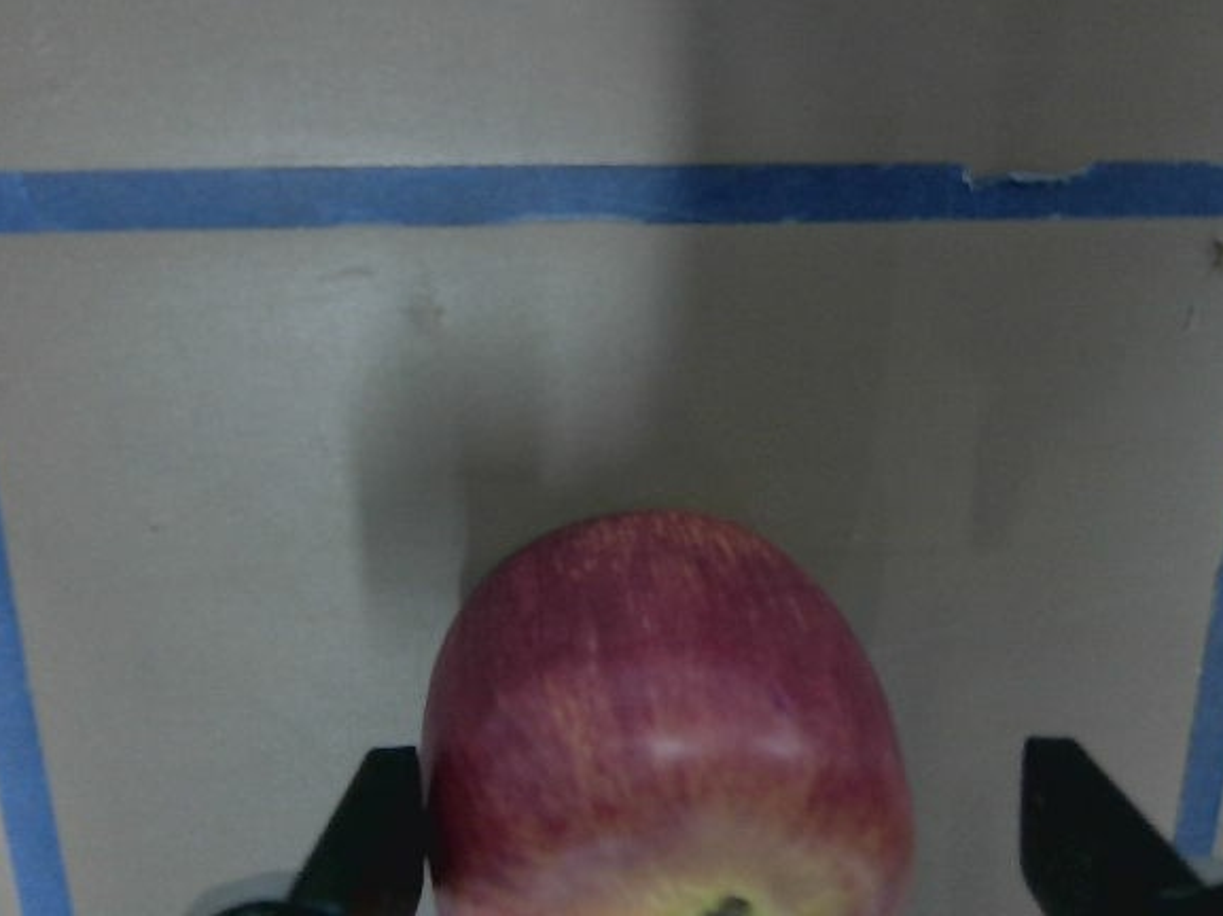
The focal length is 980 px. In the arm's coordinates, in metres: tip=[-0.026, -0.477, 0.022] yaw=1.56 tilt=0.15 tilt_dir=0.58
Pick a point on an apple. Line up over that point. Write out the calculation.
Apple: pixel (660, 736)
Spot straight below the gripper: (715, 763)
Offset right in the picture: about -0.011 m
Offset up in the picture: about 0.025 m
Picture right, in the arm's axes = (cos(yaw), sin(yaw)) = (cos(1.56), sin(1.56)) = (0.011, 1.000)
Picture up, in the arm's axes = (-sin(yaw), cos(yaw)) = (-1.000, 0.011)
Move = offset right * picture right + offset up * picture up = -0.011 * (0.011, 1.000) + 0.025 * (-1.000, 0.011) = (-0.025, -0.011) m
New position = tip + move = (-0.026, -0.477) + (-0.025, -0.011) = (-0.051, -0.488) m
Distance to move = sqrt((-0.025)^2 + (-0.011)^2) = 0.027 m
Lined up before moving (within 0.02 m)? 0.027 >= 0.02, so no
